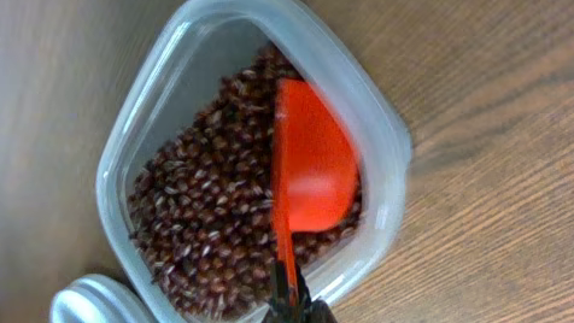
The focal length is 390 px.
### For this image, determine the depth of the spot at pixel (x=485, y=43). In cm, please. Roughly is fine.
15

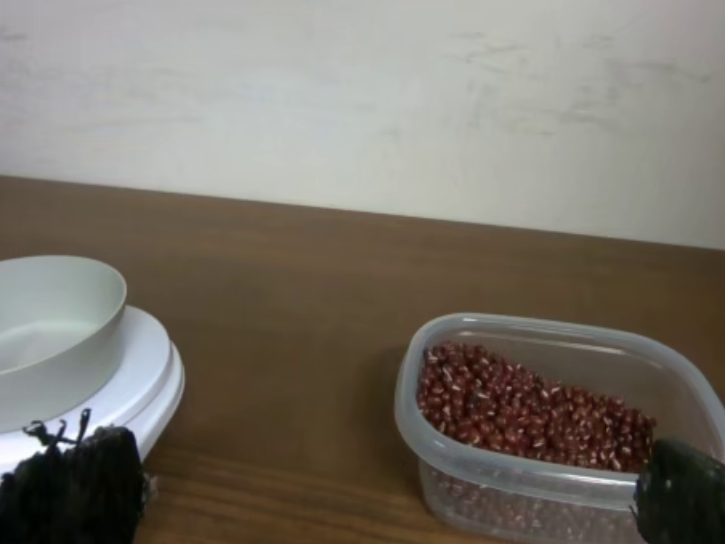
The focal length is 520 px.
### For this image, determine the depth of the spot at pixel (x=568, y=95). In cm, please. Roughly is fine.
53

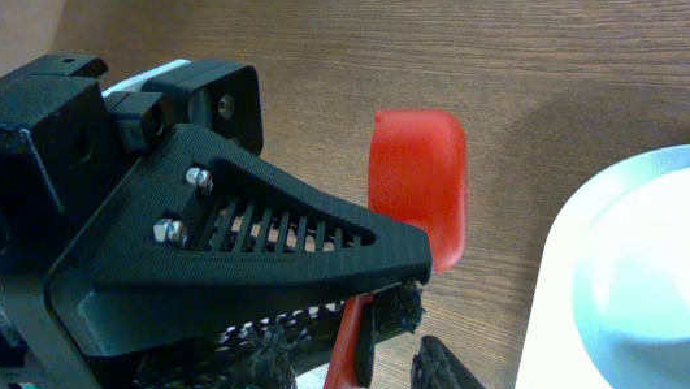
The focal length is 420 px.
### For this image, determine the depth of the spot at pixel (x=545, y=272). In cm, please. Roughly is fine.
26

